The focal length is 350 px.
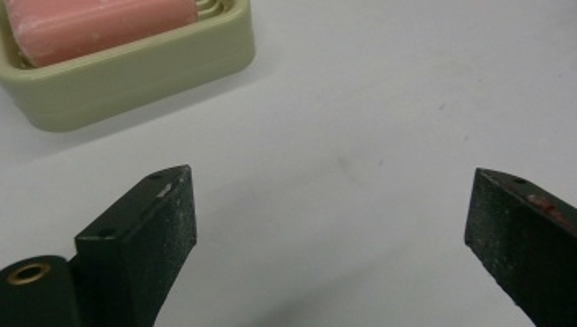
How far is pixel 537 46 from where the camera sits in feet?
0.741

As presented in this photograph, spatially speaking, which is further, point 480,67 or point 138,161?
point 480,67

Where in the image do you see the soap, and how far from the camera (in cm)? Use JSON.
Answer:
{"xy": [93, 8], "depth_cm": 15.4}

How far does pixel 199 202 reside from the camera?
0.158m

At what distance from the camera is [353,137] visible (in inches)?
7.10

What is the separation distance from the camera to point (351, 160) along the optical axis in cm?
17.3

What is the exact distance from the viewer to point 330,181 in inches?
6.55

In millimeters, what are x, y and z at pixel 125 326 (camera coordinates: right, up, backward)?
(-31, -31, -67)

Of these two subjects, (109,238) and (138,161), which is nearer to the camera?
(109,238)

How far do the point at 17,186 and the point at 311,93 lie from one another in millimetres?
146

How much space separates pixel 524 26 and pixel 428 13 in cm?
6.6

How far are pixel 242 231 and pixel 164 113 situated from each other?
0.250 ft

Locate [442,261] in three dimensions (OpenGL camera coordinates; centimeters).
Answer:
(6.7, -4.2, -15.0)

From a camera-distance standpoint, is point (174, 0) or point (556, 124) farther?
point (556, 124)

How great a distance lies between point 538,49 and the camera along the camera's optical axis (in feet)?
0.737

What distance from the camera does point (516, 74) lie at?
21.2 centimetres

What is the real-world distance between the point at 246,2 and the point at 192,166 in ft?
0.286

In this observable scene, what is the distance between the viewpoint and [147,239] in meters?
0.071
